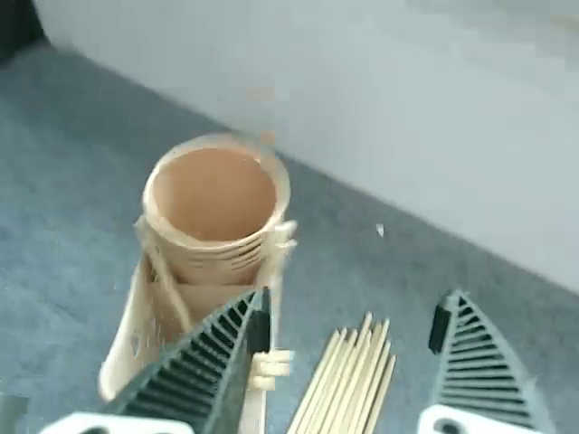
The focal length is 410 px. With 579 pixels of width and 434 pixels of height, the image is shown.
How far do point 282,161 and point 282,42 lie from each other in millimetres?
145

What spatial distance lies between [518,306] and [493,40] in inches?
10.06

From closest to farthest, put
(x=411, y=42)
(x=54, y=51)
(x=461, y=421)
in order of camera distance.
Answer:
(x=461, y=421) → (x=411, y=42) → (x=54, y=51)

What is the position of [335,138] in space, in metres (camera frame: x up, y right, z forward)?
(0.089, 0.040, 0.461)

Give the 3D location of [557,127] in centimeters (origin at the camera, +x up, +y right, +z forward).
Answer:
(7.4, 21.2, 33.7)

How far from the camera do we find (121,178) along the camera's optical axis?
1.533 ft

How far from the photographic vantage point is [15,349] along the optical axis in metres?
0.336

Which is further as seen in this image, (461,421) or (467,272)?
(467,272)

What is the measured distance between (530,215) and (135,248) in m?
0.393

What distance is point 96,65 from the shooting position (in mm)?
598

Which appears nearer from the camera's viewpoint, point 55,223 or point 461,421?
point 461,421

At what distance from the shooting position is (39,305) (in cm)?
36.2

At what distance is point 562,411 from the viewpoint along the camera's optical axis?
1.140ft

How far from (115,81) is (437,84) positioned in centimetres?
44.7

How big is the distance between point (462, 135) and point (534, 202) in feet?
0.312

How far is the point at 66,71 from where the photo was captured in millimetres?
585

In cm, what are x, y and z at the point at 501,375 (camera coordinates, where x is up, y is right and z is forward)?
(-3.3, 4.1, 8.4)

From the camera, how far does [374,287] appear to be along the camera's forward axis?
40.8 cm

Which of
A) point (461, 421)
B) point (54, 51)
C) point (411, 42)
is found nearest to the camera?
point (461, 421)

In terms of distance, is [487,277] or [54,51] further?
[54,51]

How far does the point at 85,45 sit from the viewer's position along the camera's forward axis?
57.5 centimetres

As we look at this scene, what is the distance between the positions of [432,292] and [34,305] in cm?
37.2

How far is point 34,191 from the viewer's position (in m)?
0.444
